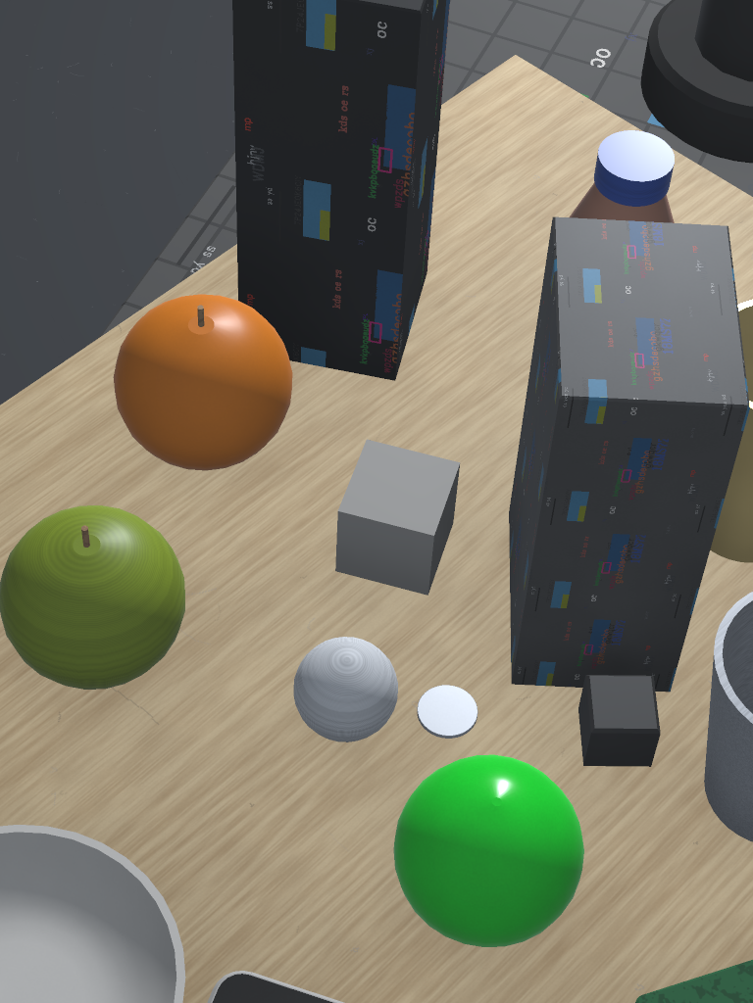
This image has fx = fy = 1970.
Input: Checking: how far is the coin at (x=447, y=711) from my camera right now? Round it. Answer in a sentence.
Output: The camera is 0.77 m from the coin at (x=447, y=711).
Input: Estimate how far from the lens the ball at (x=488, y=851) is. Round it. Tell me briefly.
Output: Looks like 0.66 m.
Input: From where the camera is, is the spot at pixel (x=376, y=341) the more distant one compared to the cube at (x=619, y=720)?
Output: Yes
